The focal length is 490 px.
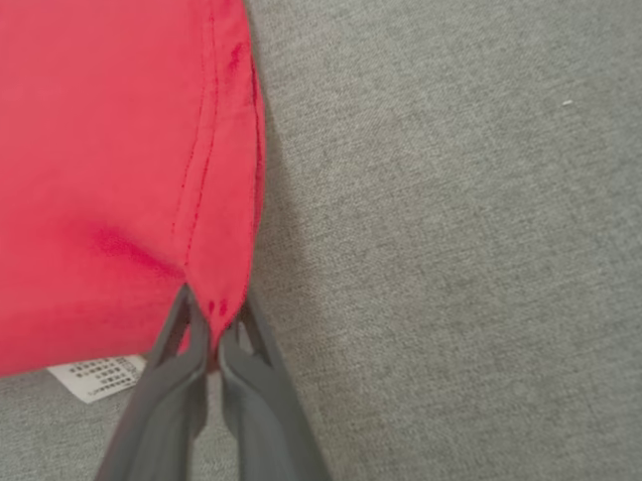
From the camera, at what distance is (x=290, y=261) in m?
0.15

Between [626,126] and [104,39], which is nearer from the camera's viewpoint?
[626,126]

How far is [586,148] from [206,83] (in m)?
0.12

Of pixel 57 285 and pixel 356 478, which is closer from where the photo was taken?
pixel 356 478

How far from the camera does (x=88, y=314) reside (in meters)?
0.15

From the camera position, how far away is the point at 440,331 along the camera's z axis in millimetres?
132

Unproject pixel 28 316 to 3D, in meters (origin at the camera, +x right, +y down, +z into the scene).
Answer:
(-0.100, 0.026, 0.150)

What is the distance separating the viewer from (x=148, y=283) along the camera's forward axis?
0.480ft

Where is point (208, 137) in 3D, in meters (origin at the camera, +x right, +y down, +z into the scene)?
(-0.038, -0.035, 0.165)

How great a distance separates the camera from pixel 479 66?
162 millimetres

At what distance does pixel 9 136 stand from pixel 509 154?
7.49 inches

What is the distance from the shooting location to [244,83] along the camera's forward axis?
0.17 metres

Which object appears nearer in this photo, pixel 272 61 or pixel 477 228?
pixel 477 228

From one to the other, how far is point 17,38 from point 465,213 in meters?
0.22

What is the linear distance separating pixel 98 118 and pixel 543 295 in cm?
16.4

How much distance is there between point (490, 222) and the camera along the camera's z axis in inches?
5.51

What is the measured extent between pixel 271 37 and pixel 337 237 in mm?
93

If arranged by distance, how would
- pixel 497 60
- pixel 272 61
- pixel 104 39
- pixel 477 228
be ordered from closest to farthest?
pixel 477 228 → pixel 497 60 → pixel 272 61 → pixel 104 39

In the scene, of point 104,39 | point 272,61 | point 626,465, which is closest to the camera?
point 626,465

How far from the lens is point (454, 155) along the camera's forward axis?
15.1 centimetres

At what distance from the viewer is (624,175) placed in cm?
13.6

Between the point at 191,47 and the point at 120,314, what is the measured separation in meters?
0.11

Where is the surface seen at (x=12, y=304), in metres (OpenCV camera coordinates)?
(-0.108, 0.022, 0.154)
